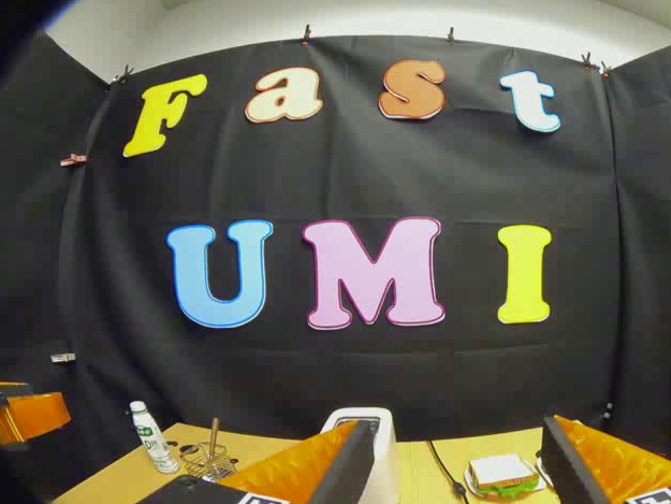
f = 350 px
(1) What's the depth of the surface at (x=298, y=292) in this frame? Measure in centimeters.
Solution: The surface at (x=298, y=292) sits about 92.6 centimeters away.
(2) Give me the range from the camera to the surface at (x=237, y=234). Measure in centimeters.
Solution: Approximately 95.1 centimeters.
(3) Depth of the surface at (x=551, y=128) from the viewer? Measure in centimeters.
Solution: The depth is 92.2 centimeters.
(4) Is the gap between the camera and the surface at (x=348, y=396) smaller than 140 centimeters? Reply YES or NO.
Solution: YES
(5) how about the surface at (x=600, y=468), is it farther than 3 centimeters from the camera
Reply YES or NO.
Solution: YES
